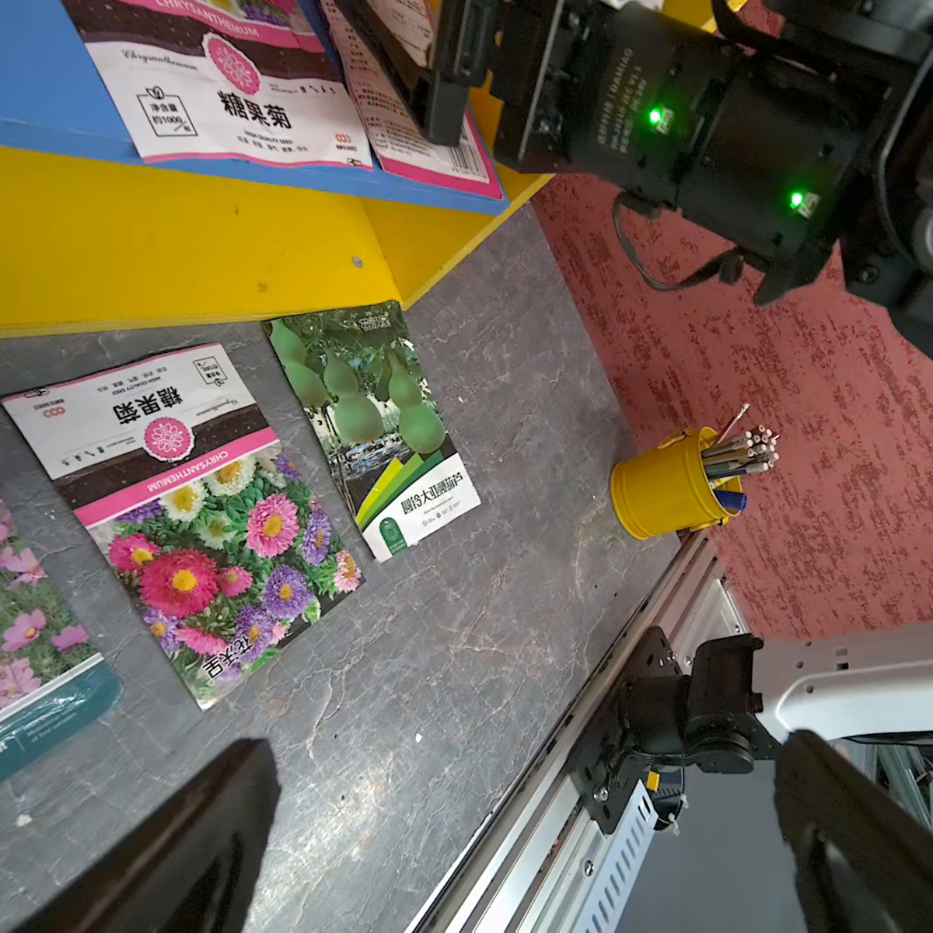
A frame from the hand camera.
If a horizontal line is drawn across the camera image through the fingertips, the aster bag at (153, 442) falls above it.
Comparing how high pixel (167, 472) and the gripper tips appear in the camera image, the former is higher.
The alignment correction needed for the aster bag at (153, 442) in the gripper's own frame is 20.6 centimetres to the left and 3.4 centimetres down.
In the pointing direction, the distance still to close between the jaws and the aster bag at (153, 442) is 20.3 centimetres.
